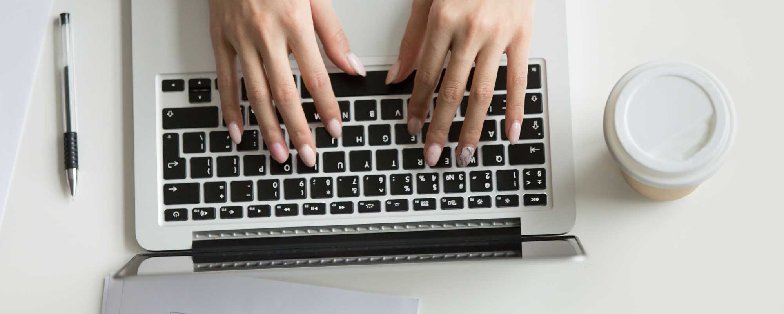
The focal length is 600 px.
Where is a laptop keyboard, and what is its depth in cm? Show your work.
Pixel: (345, 161)
Edge pixels: (160, 157), (548, 157)
Apparent span = 548 − 160 = 388 px
Real span ≈ 27.8 cm
Distance from the camera = focal length × real span ÷ apparent span = 600 × 27.8 ÷ 388 = 43.0 cm
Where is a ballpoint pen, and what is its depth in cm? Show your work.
Pixel: (69, 105)
Edge pixels: (66, 12), (72, 198)
Apparent span = √((72 − 66)² + (198 − 12)²) = 186 px
Real span ≈ 14.3 cm
Distance from the camera = focal length × real span ÷ apparent span = 600 × 14.3 ÷ 186 = 46.1 cm
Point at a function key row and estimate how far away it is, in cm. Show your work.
Pixel: (360, 205)
Edge pixels: (163, 215), (545, 199)
Apparent span = √((545 − 163)² + (215 − 199)²) = 382 px
Real span ≈ 27.3 cm
Distance from the camera = focal length × real span ÷ apparent span = 600 × 27.3 ÷ 382 = 42.9 cm
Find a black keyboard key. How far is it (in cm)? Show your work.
Pixel: (365, 84)
Edge pixels: (302, 86), (413, 84)
Apparent span = √((413 − 302)² + (86 − 84)²) = 111 px
Real span ≈ 8.1 cm
Distance from the camera = focal length × real span ÷ apparent span = 600 × 8.1 ÷ 111 = 43.8 cm
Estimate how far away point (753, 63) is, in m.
0.45
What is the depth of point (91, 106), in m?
0.46
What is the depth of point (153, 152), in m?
0.43
